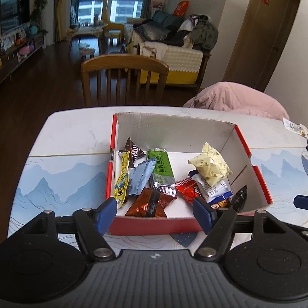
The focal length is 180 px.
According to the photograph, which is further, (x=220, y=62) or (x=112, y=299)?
(x=220, y=62)

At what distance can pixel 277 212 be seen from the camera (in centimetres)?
36.8

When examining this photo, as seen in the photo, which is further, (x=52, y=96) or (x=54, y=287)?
(x=52, y=96)

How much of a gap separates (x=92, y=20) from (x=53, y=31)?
100.5cm

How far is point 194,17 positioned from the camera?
5.391 feet

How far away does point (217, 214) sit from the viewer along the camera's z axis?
100 millimetres

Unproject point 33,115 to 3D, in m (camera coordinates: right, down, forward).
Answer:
(-1.289, -0.418, 1.547)

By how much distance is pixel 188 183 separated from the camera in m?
0.373

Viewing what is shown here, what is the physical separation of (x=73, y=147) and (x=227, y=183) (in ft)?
1.290

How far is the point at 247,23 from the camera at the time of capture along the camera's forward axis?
150.0 centimetres

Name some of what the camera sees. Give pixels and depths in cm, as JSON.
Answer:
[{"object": "green bar", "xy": [159, 168], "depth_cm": 37.0}, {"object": "pale yellow packet", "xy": [211, 166], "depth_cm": 30.6}, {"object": "small loose packet", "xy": [296, 127], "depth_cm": 68.1}, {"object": "wooden chair", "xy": [125, 62], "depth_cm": 81.9}, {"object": "light blue packet", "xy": [141, 176], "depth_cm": 33.5}, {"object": "pink garment", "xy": [234, 99], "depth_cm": 77.5}]

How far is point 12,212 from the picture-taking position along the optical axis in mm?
273

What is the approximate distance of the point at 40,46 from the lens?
2825mm

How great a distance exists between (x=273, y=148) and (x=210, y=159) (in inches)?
16.17

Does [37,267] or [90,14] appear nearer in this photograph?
[37,267]

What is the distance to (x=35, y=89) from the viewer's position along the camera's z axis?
6.175 feet

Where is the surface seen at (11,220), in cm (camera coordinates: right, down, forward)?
(-29.9, 13.7, 26.0)

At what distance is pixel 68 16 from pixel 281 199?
16.999ft
